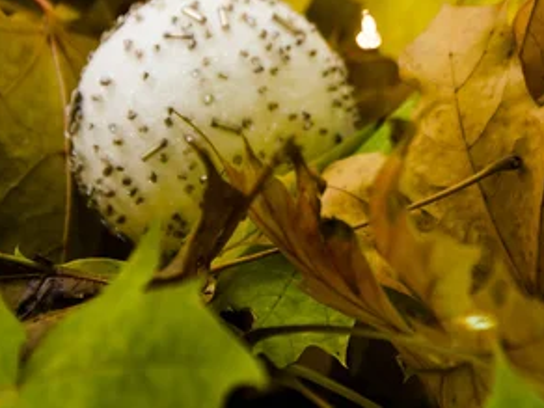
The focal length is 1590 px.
<question>Depth reading at the white puffball mushroom? No need to be exact.</question>
<answer>0.31 m</answer>
<question>Looking at this photo, what's the depth of the spot at pixel (177, 56)? No need to be exact.</question>
<answer>0.31 m</answer>
<question>what's the real distance the white puffball mushroom at (204, 86) to the spot at pixel (485, 25)
No need to be exact.</question>
<answer>0.06 m</answer>
<question>I want to know how far the spot at pixel (485, 25) is from the camera. No need to be exact.</question>
<answer>0.30 m</answer>
<question>Is the spot at pixel (515, 120) less than 0.7 m out from the lens? True or false?</question>
<answer>true</answer>
<question>Estimate how far from the lens the spot at pixel (280, 90) is. No need to be exact.</question>
<answer>0.32 m</answer>
